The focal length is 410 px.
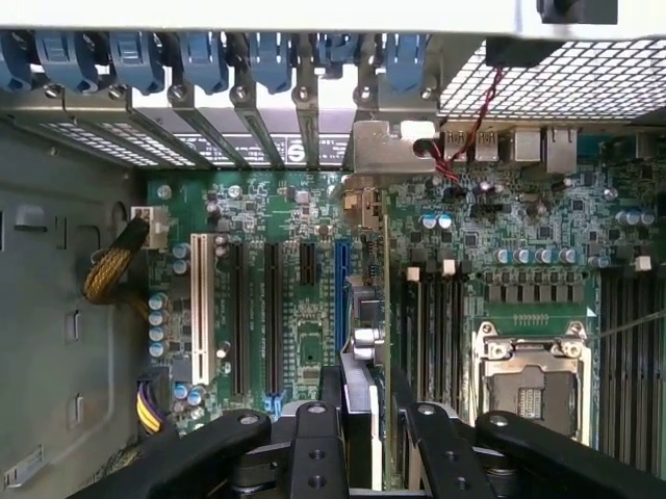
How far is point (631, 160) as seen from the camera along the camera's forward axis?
0.772 ft

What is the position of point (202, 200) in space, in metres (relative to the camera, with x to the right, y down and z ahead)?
(-0.077, -0.032, 0.241)

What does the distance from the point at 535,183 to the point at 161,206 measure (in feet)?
0.73

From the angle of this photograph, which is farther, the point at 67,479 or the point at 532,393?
the point at 532,393

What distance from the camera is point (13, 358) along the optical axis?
5.87 inches

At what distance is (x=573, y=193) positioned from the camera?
247mm

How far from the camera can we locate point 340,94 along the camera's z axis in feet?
0.45

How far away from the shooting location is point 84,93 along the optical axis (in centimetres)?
13.1

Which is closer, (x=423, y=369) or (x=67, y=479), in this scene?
(x=67, y=479)

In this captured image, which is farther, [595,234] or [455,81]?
[595,234]

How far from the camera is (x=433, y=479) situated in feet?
0.26

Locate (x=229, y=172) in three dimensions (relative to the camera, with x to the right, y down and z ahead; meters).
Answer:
(-0.061, -0.048, 0.241)

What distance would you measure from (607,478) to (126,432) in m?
0.23

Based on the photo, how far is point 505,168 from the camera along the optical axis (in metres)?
0.24

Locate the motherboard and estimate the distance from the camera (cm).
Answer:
(301, 260), 23.6 cm

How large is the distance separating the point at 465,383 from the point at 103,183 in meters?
0.23

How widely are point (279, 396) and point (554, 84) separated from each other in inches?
8.11

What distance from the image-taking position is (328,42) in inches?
4.96
